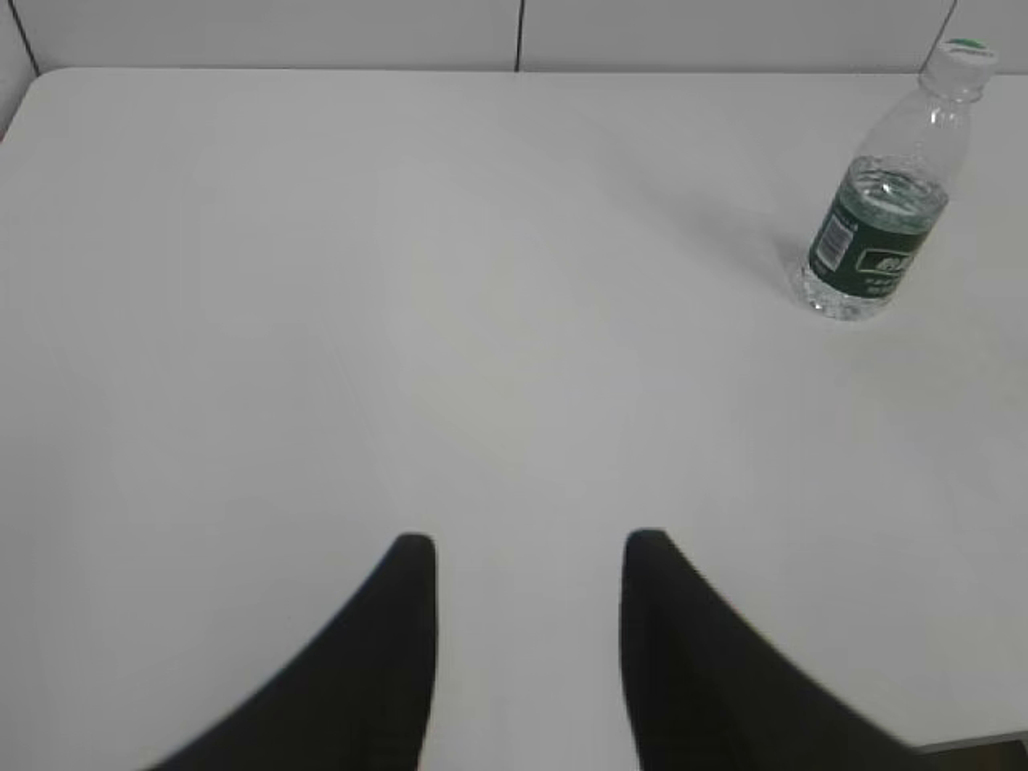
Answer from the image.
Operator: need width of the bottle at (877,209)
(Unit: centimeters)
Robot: I'd put it at 5.5 cm.
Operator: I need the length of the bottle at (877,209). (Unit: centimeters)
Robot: Estimated 17.0 cm.
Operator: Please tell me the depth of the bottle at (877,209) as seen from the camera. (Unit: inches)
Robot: Its depth is about 18.0 in.
